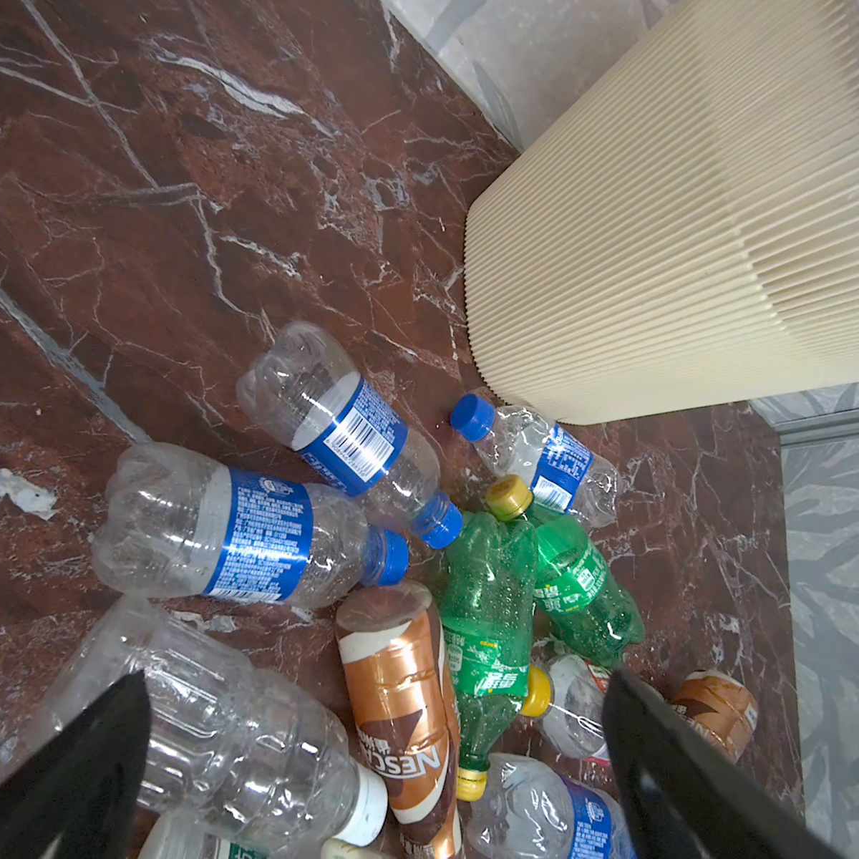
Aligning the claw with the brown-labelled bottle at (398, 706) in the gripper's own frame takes 1.4 cm to the right and 14.3 cm down.
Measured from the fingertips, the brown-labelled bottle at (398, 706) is 17.5 cm away.
